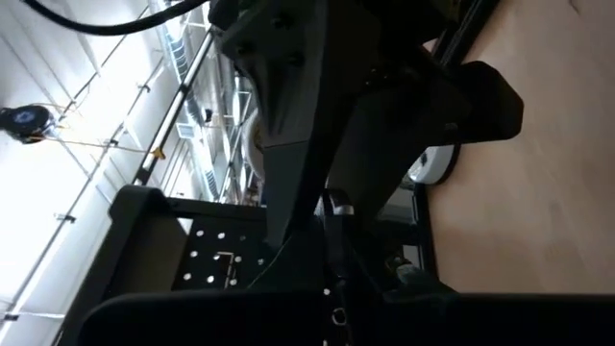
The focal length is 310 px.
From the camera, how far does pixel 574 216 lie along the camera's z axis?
0.772ft

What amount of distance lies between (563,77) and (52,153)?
331.8 cm

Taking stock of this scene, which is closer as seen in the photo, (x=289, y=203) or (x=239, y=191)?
(x=289, y=203)

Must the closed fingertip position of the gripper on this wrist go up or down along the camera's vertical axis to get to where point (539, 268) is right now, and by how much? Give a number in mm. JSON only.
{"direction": "down", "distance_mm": 60}

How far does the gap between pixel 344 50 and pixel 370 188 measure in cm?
5.1

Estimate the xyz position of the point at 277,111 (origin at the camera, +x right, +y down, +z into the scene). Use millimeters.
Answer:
(-11, -23, 108)

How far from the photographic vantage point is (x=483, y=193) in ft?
1.156

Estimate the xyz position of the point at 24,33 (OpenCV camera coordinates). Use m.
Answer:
(-2.088, -1.045, 2.258)

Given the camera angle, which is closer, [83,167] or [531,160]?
[531,160]

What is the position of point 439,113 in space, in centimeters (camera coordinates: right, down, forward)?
(4.9, -2.3, 11.6)

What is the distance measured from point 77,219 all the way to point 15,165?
78.6 cm

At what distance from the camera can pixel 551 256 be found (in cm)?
25.2

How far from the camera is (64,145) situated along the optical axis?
2690mm

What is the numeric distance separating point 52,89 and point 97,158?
780 mm

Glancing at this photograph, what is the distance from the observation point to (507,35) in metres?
0.345

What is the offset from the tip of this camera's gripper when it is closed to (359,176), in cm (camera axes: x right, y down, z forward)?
(0.9, -1.9, 1.1)

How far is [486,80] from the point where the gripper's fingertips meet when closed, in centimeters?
9.5

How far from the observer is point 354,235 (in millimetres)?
88

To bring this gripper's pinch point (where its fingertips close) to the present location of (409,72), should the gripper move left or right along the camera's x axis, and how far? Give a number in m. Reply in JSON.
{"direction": "right", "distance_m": 0.029}

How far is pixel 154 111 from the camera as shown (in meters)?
3.894

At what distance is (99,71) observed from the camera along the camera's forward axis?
2.924m

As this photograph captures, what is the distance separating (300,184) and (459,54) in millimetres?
439

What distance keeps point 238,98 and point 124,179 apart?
6.873 feet

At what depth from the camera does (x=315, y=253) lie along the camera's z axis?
7.5cm

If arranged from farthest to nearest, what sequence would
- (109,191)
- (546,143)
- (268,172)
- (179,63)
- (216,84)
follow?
1. (216,84)
2. (179,63)
3. (109,191)
4. (546,143)
5. (268,172)

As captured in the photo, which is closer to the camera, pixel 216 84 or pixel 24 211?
pixel 24 211

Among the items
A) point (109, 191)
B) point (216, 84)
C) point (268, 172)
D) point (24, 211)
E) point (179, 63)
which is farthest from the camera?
point (216, 84)
